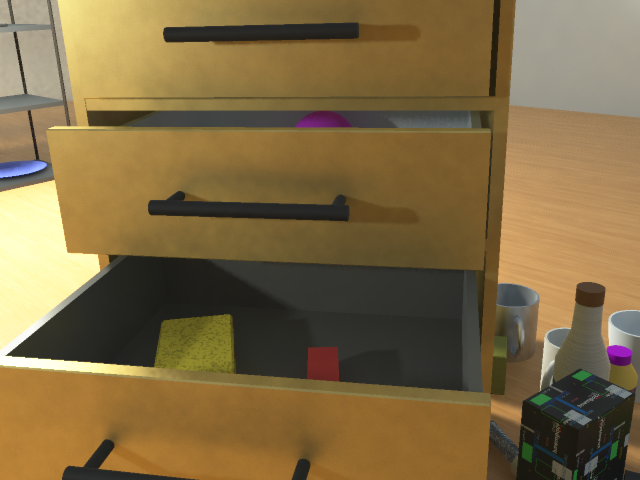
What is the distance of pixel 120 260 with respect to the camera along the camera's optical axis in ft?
2.019

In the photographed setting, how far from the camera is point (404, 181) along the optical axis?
472 millimetres

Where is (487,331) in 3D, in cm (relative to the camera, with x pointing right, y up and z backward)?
(14.3, -7.8, -57.6)

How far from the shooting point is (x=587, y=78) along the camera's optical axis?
9.706 ft

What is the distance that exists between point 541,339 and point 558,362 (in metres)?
0.347

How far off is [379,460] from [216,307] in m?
0.355

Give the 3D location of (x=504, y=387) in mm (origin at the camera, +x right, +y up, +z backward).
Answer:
(260, -208, -953)

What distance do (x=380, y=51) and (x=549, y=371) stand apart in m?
0.522

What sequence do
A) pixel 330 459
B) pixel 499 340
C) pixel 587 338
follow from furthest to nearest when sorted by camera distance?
pixel 499 340
pixel 587 338
pixel 330 459

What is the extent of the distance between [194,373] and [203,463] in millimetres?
57

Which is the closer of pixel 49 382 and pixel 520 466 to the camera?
pixel 49 382

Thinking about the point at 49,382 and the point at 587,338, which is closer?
the point at 49,382

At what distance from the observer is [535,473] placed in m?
0.676

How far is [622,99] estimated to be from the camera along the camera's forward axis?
2.879m

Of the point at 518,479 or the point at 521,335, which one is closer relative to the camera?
the point at 518,479

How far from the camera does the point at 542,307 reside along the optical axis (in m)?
1.214

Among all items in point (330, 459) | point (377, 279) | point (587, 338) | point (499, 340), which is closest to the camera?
point (330, 459)

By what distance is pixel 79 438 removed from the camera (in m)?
0.416

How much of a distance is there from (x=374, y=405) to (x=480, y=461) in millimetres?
65

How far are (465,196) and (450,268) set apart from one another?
0.055 m

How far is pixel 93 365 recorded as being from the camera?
1.326ft

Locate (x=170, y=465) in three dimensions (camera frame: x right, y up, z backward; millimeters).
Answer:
(-90, -136, -409)

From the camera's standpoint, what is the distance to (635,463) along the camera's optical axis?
32.08 inches
